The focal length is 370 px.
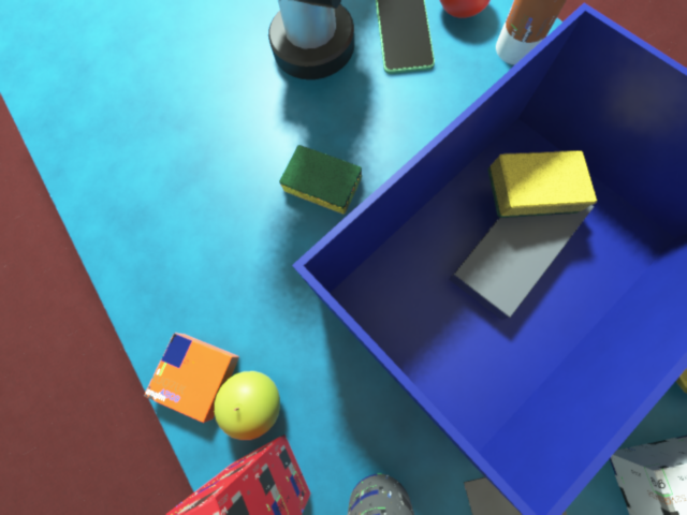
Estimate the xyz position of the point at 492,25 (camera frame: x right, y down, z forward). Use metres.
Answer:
(0.228, -0.356, 0.567)

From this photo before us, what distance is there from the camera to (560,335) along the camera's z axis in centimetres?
44.0

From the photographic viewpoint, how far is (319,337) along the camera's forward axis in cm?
46.0

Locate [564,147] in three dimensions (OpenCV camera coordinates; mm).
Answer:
(294, -147, 494)

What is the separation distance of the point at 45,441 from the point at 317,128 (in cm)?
132.7

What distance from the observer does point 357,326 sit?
293mm

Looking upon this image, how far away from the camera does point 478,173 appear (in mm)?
501

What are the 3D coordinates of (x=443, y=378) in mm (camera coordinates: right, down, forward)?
(118, 142, 435)

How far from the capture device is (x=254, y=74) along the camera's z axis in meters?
0.572

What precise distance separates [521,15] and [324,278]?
427 millimetres

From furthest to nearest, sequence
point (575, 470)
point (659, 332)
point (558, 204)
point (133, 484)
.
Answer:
point (133, 484) > point (558, 204) > point (659, 332) > point (575, 470)

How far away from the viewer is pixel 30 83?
0.596 meters

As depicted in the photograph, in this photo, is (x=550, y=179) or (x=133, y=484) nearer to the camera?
(x=550, y=179)

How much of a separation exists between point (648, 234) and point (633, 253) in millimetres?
34

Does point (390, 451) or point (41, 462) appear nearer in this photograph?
point (390, 451)

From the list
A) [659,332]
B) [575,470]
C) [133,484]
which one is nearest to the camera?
[575,470]

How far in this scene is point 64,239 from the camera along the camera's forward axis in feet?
4.385

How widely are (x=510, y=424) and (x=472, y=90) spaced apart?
1.464ft

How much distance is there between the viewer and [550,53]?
0.381 meters

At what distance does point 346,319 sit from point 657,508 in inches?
13.71

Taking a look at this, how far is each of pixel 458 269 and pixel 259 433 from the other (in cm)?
28.8

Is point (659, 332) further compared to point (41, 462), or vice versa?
point (41, 462)

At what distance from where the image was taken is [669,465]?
344 millimetres
